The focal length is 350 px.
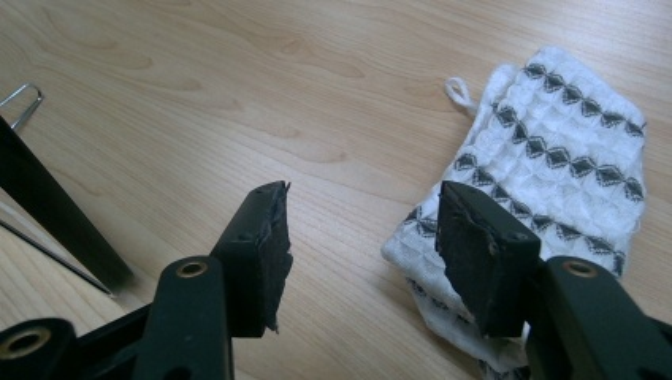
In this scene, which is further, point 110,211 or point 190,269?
point 110,211

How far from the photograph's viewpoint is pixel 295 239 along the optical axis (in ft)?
0.599

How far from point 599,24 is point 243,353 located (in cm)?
28.5

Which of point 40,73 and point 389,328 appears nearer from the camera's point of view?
point 389,328

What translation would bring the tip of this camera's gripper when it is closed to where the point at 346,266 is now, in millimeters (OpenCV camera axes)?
(-3, 32, 61)

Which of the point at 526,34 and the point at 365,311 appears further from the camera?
the point at 526,34

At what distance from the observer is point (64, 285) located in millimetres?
187

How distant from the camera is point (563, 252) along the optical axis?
0.132m

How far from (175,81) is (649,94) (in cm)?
29.4

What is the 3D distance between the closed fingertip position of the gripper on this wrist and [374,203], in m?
0.074

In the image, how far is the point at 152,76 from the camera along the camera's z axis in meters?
0.246

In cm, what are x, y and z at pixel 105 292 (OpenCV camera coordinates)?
(-12.2, 5.5, 18.2)

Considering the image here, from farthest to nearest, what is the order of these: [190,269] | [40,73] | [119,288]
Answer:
[40,73]
[119,288]
[190,269]

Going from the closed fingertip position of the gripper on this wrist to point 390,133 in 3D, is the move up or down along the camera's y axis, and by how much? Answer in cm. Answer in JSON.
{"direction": "up", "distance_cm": 3.9}

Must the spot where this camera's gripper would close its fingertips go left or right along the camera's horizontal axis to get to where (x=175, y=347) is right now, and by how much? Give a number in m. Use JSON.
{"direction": "left", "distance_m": 0.032}

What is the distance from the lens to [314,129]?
21.0 centimetres

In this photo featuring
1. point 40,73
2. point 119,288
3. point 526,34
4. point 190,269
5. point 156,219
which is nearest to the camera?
point 190,269

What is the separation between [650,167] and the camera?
0.579 feet

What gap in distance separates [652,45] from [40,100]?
1.338ft

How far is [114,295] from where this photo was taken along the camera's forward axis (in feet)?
0.568

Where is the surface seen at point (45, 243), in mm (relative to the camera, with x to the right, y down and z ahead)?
(-170, 31, 200)

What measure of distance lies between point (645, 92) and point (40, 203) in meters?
0.293

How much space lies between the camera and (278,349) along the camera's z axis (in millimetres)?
161

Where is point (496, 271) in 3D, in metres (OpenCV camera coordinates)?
(0.033, 0.017, 0.070)

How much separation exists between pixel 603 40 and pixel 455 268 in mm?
216

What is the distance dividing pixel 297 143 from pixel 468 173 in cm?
10.2

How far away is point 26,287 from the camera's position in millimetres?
190
